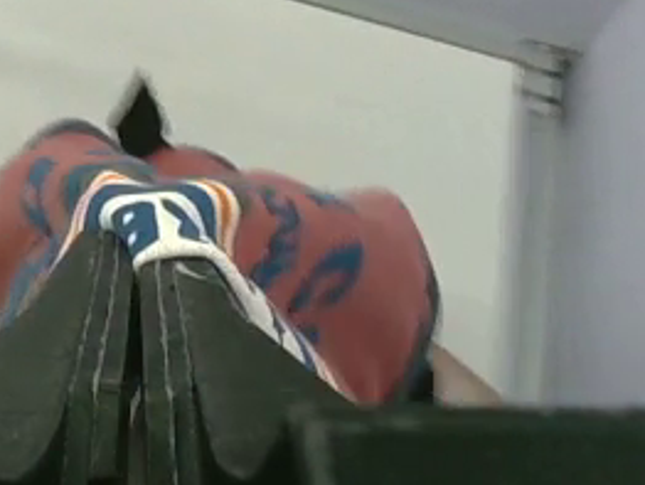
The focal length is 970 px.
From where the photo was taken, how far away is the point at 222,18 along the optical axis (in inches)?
32.30

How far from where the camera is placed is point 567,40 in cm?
90.0

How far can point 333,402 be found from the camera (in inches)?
3.35

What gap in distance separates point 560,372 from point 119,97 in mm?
389

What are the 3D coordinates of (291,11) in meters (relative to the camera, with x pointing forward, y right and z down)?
(0.842, -0.027, -0.202)

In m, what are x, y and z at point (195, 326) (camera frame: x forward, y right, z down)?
(0.101, -0.013, 0.009)

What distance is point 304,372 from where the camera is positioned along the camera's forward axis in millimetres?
92

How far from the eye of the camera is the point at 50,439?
0.227 feet

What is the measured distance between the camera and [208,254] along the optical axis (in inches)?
4.98

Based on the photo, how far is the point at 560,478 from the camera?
0.117ft

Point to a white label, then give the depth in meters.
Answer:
(153, 222), 0.131 meters

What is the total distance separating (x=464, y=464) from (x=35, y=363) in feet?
0.203

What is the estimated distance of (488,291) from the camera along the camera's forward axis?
2.541 feet
